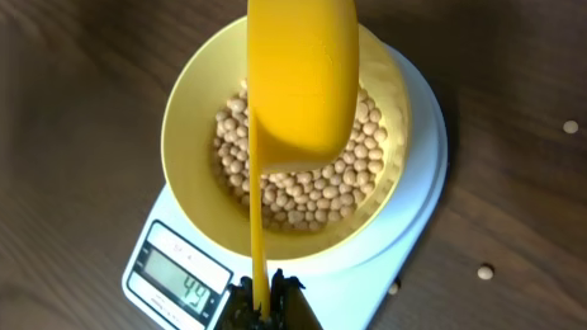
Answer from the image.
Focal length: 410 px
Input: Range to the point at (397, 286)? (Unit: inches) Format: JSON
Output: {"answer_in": 9.4}
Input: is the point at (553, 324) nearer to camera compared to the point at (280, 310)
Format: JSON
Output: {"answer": false}
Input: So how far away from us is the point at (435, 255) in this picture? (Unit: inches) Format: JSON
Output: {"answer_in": 9.4}
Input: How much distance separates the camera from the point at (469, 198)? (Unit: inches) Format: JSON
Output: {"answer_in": 9.4}
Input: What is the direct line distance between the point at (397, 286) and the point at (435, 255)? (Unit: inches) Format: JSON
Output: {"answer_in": 1.1}
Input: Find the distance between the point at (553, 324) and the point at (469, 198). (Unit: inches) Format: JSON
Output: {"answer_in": 2.9}
